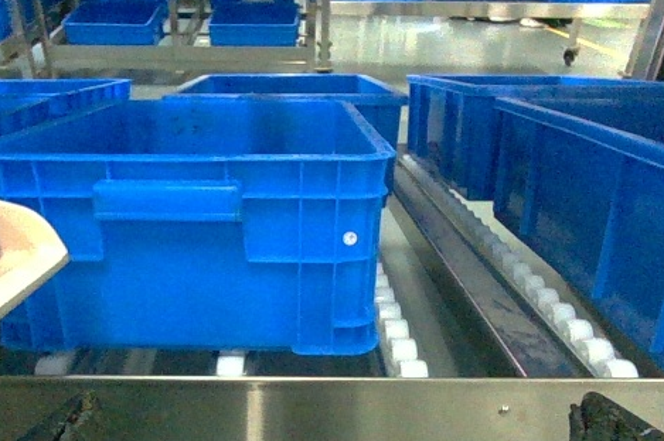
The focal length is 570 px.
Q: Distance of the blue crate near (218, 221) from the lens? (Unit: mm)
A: 394
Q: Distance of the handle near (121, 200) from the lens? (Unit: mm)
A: 390
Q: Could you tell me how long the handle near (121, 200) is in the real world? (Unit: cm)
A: 10.2
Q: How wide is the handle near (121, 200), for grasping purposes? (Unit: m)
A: 0.027
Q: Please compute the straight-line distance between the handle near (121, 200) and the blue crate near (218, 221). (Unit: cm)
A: 6.9
